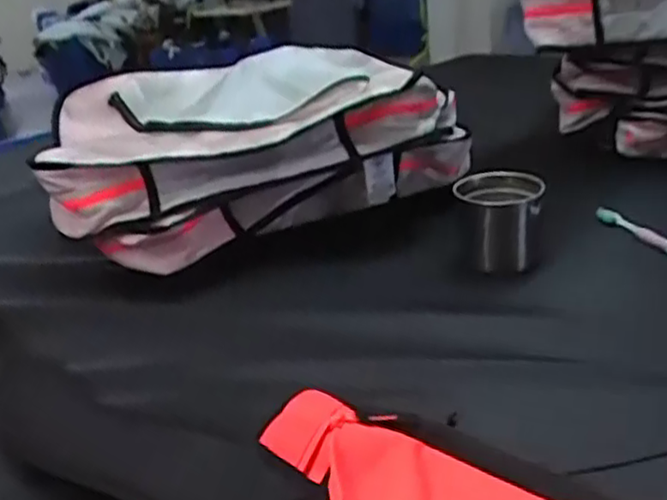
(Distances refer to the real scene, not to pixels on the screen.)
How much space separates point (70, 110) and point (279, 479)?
0.733 meters

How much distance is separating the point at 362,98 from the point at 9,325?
516 millimetres

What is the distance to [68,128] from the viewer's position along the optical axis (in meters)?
0.980

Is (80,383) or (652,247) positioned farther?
(652,247)

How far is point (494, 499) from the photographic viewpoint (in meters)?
0.447

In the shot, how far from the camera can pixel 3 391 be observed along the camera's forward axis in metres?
0.675

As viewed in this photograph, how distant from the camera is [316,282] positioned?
2.684ft

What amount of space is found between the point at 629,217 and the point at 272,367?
532 millimetres

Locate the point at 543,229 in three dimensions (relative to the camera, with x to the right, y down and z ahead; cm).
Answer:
(27.7, -2.7, 89.0)

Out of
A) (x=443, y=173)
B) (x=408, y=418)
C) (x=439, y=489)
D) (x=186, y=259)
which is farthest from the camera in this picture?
(x=443, y=173)

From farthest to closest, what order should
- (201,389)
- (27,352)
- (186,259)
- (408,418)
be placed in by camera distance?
1. (186,259)
2. (27,352)
3. (201,389)
4. (408,418)

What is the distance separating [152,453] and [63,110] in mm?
666

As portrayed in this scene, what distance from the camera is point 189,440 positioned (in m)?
0.506

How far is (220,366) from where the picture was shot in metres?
0.657

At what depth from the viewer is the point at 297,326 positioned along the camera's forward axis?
70.9 centimetres

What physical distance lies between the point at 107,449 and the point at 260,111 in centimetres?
62.8

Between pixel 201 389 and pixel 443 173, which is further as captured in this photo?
pixel 443 173

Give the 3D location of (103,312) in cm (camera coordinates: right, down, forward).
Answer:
(-28.1, 7.7, 82.2)

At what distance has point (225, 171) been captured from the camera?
2.740 ft

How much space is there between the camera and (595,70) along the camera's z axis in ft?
3.909

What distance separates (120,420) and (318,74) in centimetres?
68.9

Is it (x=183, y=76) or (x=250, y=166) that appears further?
(x=183, y=76)

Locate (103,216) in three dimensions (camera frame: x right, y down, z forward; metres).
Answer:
(-0.265, -0.039, 0.774)
